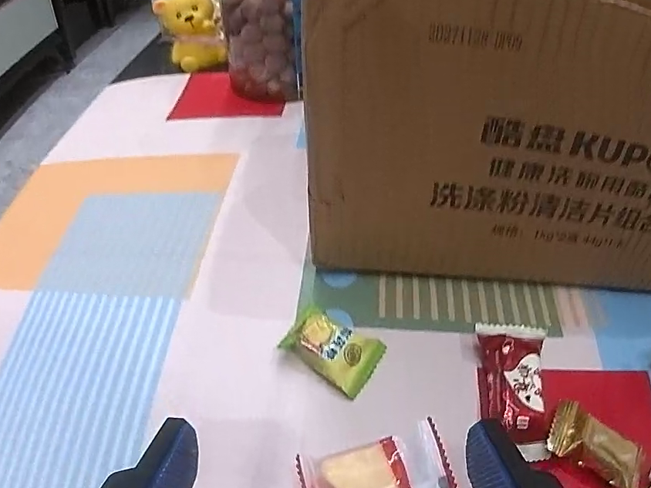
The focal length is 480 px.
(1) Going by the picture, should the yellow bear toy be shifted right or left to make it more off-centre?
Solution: left
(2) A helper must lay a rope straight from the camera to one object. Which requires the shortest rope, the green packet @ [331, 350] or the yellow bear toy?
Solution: the green packet
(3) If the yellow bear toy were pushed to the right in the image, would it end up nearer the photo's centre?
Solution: yes
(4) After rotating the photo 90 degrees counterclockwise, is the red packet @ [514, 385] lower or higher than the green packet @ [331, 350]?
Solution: higher
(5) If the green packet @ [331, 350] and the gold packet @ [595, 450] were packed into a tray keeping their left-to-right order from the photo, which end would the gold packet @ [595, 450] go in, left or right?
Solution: right
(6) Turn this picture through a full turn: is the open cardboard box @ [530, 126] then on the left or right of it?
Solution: right
